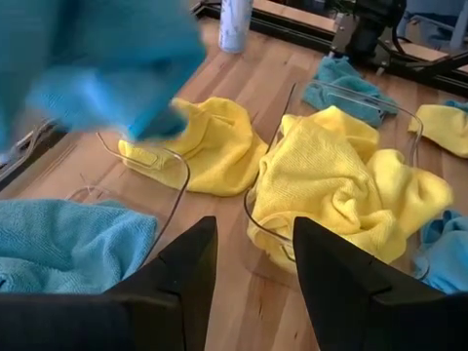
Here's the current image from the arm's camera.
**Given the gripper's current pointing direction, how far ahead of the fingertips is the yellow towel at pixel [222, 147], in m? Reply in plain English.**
About 0.347 m.

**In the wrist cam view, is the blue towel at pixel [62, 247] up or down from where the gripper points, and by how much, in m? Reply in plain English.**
You need 0.102 m down.

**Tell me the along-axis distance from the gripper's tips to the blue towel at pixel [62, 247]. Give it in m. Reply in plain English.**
Estimated 0.152 m.

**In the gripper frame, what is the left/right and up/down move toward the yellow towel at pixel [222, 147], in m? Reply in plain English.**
To line the gripper up with the yellow towel at pixel [222, 147] in its own frame, it should move 0.023 m left and 0.059 m down.

